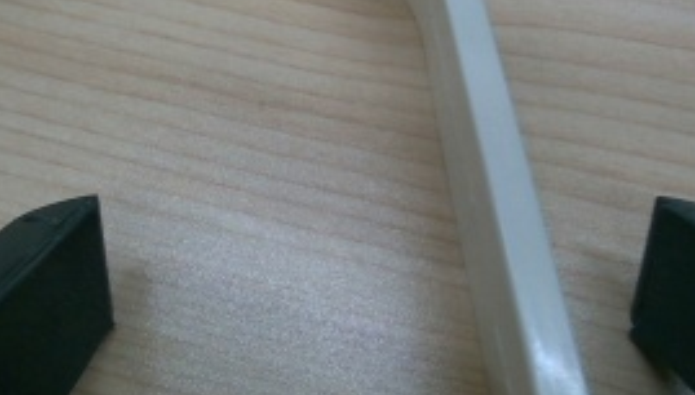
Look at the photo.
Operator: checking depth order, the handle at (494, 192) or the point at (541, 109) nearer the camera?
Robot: handle at (494, 192)
